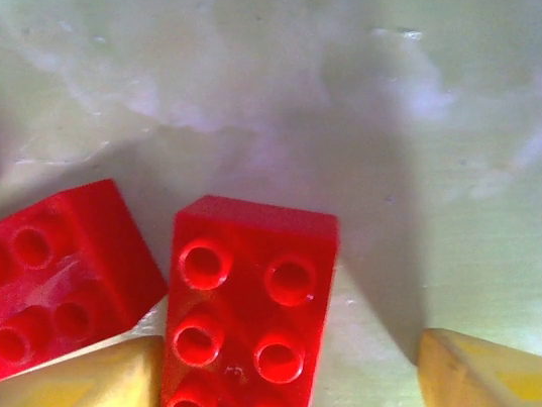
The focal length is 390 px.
1. The surface at column 51, row 392 and the surface at column 315, row 278: distance (millimetres)? A rough figure will do. Answer in JSON.
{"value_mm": 52}
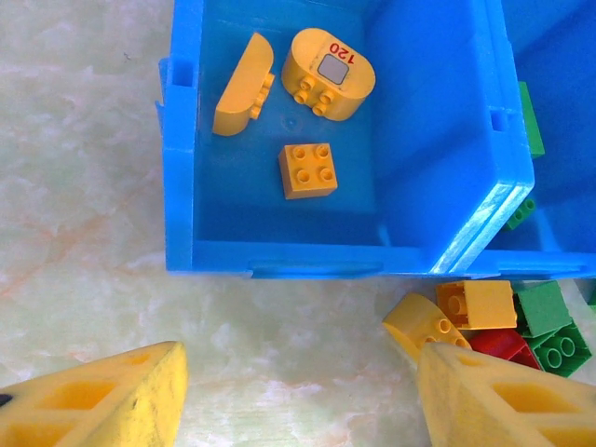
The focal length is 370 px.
2. The surface at column 394, row 419 and the surface at column 181, row 60: distance (millimetres)? A rough figure will do. Answer in JSON.
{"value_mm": 241}
